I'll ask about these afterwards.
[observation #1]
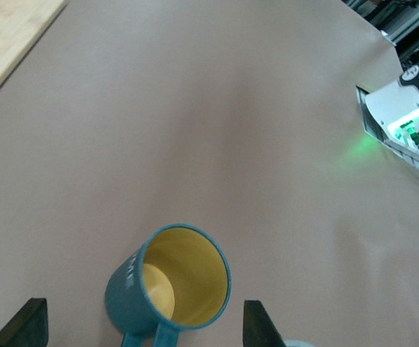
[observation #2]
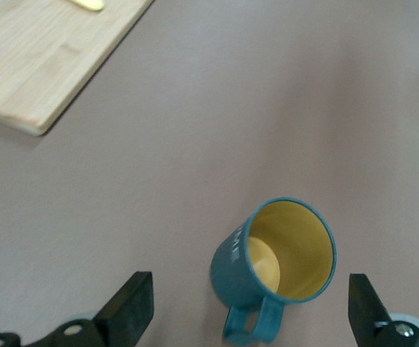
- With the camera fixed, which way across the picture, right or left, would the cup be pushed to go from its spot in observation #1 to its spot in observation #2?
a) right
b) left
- a
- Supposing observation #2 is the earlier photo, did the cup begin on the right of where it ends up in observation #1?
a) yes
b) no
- a
